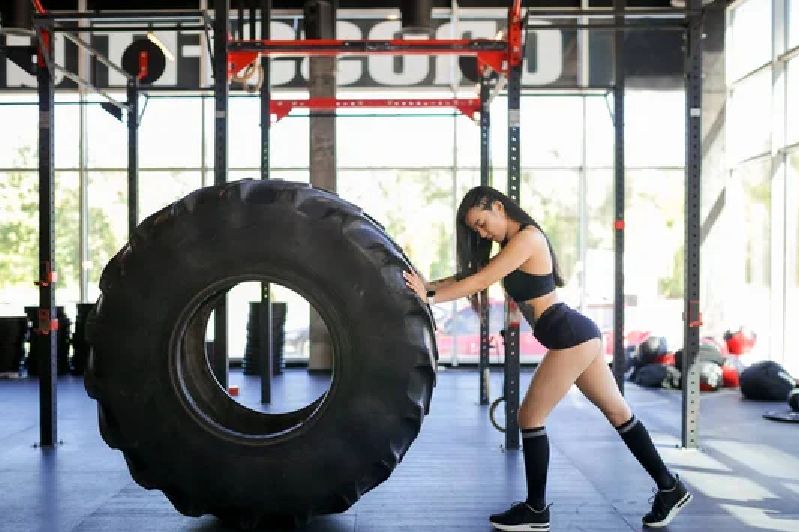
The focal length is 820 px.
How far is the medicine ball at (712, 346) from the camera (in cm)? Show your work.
Opposite edges: (698, 349), (726, 349)
Physical span ~ 29.2 cm
Apparent span = 726 - 698 = 28 px
Depth = focal length * physical span / apparent span = 820 * 29.2 / 28 = 855.1 cm
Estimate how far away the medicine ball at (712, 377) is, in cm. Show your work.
Opposite edges: (709, 361), (709, 390)
Physical span ~ 29.1 cm
Apparent span = 390 - 361 = 29 px
Depth = focal length * physical span / apparent span = 820 * 29.1 / 29 = 822.8 cm
